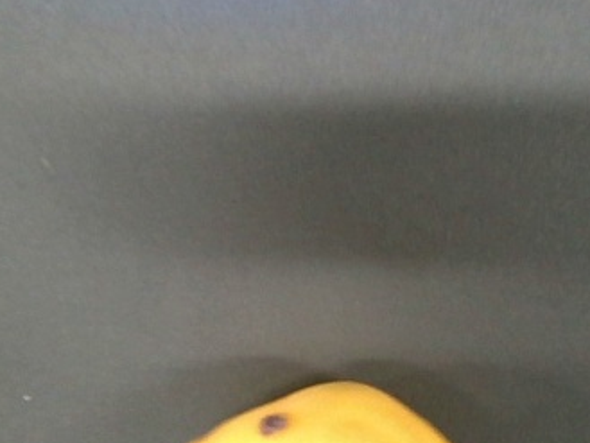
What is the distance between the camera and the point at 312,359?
0.147 m

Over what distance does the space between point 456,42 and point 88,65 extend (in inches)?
2.60

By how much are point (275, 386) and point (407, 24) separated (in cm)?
7.8

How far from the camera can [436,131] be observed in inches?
5.12

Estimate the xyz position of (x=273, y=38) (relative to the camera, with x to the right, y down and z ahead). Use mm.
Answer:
(-3, -32, 128)

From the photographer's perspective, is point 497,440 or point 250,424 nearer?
point 250,424

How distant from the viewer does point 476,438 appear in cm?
14.9

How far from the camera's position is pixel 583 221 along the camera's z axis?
0.132 metres

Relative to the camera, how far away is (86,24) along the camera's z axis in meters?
0.130

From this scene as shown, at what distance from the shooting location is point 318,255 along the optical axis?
0.458 feet

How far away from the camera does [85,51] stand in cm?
13.2

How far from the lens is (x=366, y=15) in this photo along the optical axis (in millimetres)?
125

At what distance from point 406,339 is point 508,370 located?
23 mm

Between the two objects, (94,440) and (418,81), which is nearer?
(418,81)

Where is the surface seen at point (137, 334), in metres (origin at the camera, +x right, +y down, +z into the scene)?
(-0.033, 0.024, 0.148)

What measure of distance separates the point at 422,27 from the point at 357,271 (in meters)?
0.047

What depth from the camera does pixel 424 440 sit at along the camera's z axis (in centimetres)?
12.1

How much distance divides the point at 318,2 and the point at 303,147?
0.025 meters

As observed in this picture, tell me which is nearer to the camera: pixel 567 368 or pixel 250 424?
pixel 250 424

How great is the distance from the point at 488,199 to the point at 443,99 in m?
0.021

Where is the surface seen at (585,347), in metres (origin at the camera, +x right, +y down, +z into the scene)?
(0.061, 0.026, 0.140)
